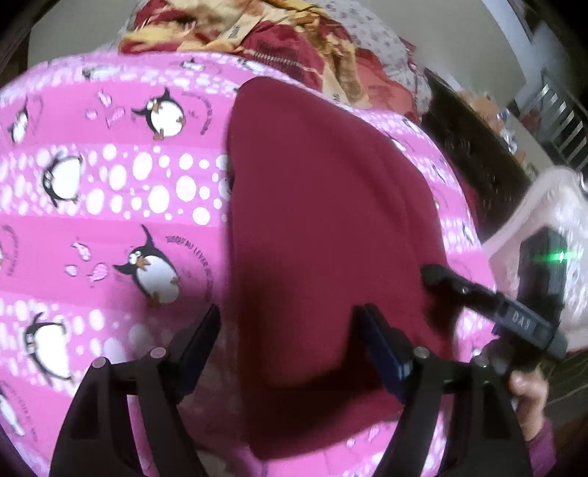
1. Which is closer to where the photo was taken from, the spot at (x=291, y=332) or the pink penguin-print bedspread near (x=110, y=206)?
the spot at (x=291, y=332)
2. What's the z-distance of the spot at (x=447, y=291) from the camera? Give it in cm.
around 14.4 centimetres
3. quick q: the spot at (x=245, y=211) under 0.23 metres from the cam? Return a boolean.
true
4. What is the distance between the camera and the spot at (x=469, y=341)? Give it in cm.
around 23.6 centimetres
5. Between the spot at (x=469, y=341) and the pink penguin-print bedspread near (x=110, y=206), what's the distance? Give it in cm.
around 45.5 centimetres
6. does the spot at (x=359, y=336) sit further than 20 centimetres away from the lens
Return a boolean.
false
